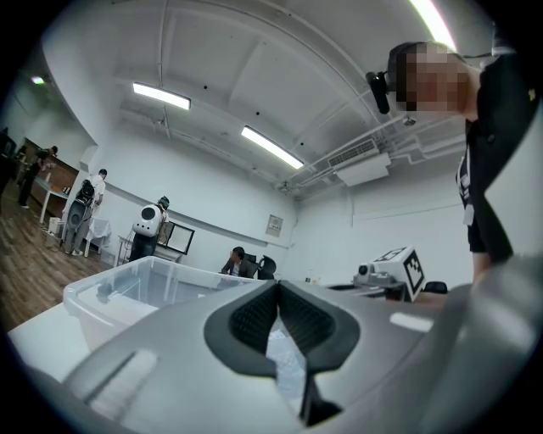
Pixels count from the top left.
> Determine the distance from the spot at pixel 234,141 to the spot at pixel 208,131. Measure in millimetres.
656 millimetres
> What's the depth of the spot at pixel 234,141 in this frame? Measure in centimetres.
261.9 centimetres
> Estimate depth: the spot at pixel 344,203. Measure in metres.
2.633 metres
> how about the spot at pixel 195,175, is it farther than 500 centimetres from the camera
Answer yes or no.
No
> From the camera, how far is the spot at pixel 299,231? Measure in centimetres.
353.1 centimetres
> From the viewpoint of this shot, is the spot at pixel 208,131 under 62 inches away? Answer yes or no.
No
